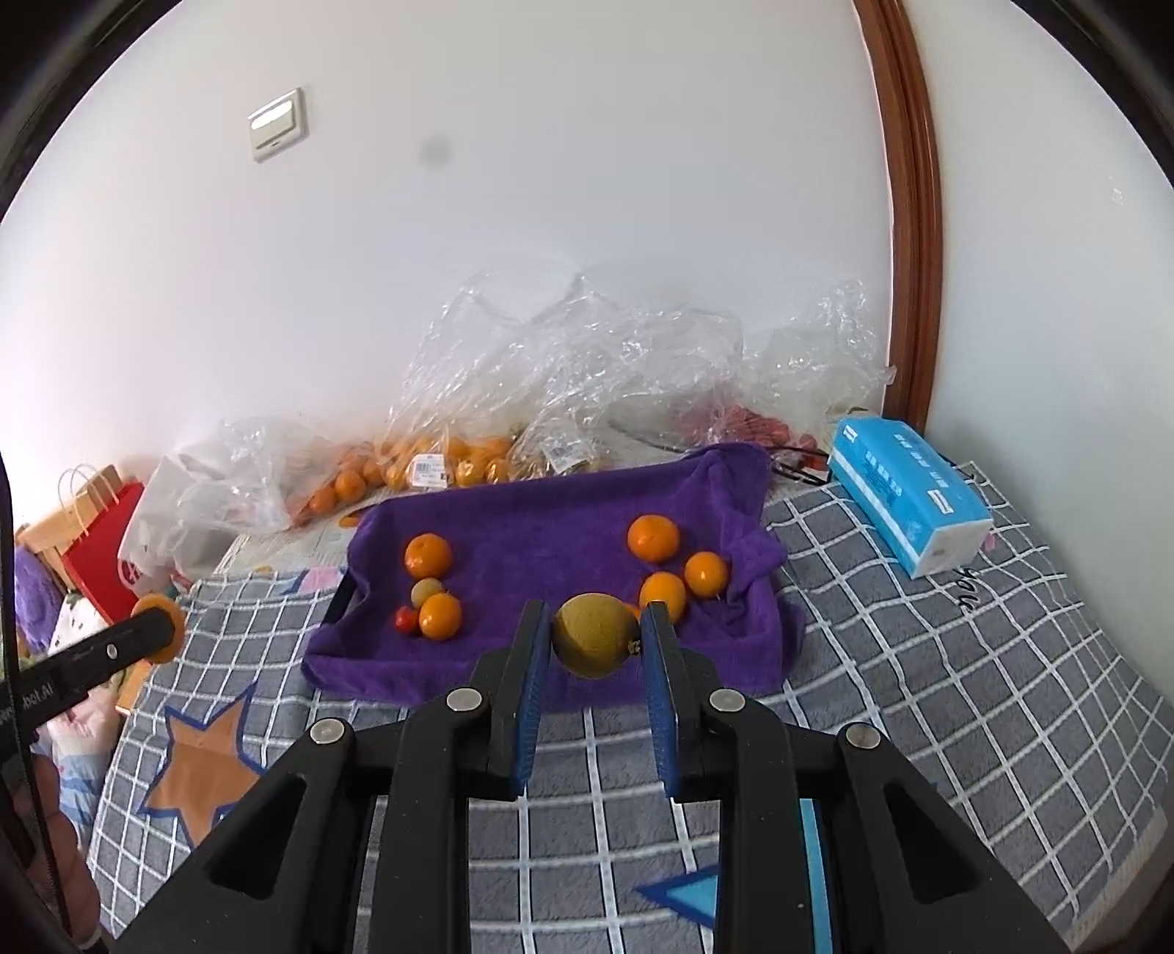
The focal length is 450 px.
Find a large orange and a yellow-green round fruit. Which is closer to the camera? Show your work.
Large orange: pixel (654, 538), depth: about 33.9 cm
Yellow-green round fruit: pixel (593, 630), depth: about 11.3 cm
Comparison: 11.3 < 33.9
Closer to the camera: yellow-green round fruit
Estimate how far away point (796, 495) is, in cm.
39.1
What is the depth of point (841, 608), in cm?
28.6
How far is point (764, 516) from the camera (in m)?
0.38
